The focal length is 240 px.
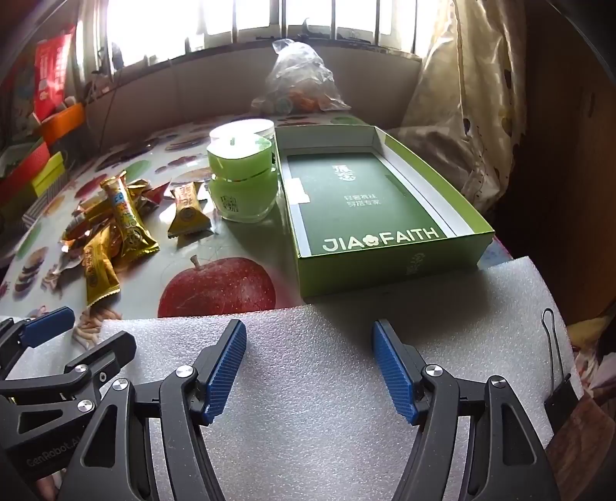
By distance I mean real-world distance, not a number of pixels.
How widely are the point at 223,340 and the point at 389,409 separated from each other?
3.35 inches

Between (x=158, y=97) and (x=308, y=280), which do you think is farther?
(x=158, y=97)

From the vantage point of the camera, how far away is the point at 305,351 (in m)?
0.12

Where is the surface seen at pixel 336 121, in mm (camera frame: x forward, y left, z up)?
(434, -62, 297)

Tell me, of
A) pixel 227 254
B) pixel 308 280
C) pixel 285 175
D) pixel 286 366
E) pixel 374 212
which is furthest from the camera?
pixel 285 175

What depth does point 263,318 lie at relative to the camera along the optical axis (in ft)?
0.43

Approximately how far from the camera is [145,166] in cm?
31.6

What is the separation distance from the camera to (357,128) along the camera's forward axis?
294 mm

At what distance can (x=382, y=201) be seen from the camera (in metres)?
0.21

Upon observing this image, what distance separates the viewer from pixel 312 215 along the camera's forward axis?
198 mm

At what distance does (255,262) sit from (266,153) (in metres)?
0.08

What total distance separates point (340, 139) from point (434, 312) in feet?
0.88

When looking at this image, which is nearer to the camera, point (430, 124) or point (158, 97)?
point (158, 97)

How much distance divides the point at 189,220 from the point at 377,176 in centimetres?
20.2

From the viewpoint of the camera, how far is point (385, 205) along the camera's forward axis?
21.0 cm

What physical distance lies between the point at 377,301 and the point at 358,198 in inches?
4.56

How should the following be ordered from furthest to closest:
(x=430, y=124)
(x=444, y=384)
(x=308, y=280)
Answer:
1. (x=430, y=124)
2. (x=308, y=280)
3. (x=444, y=384)

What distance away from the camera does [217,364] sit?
79 millimetres

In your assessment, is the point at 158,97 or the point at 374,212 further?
the point at 158,97

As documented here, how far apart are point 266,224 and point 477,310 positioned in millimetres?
175

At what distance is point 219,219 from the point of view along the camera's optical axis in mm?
202

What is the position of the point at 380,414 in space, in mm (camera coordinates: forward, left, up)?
(92, -35, -73)

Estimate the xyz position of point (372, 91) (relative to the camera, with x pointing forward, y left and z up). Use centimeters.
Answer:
(57.5, -20.4, 52.9)
